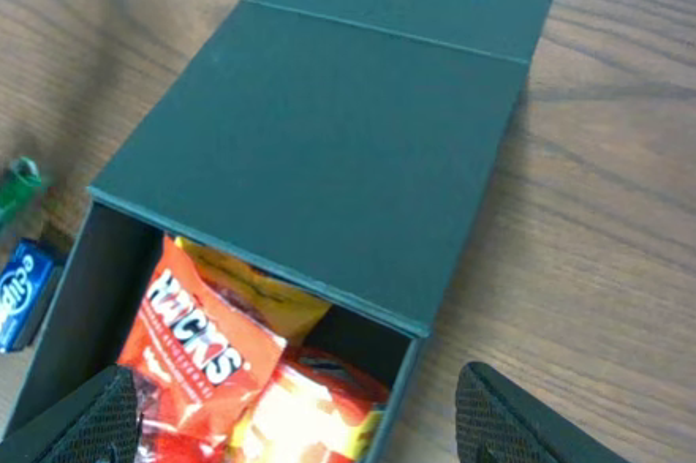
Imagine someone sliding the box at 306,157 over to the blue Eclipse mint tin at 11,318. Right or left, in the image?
Left
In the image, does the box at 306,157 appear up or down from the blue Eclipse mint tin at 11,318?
Up
